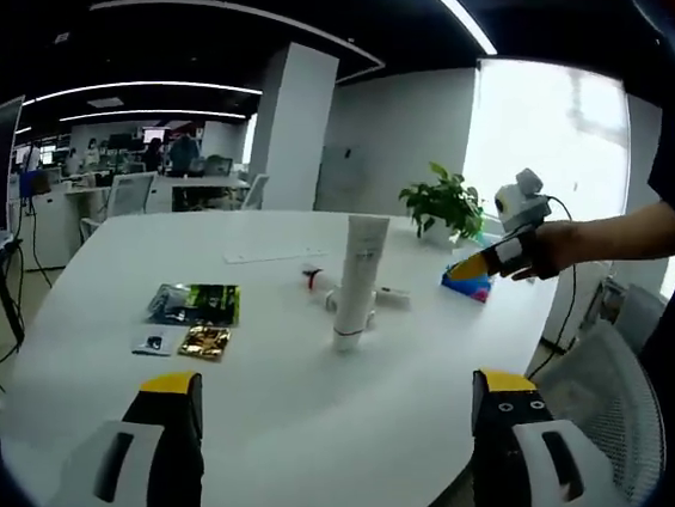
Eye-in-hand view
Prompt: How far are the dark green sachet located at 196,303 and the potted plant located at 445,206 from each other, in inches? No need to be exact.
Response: approximately 38 inches

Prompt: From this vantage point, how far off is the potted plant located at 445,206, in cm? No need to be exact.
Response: approximately 99 centimetres

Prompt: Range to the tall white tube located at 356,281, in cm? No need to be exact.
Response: approximately 30 centimetres

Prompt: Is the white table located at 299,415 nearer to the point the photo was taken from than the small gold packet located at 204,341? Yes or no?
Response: yes

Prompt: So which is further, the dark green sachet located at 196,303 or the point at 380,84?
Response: the point at 380,84

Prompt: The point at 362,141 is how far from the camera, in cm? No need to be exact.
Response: approximately 345 centimetres

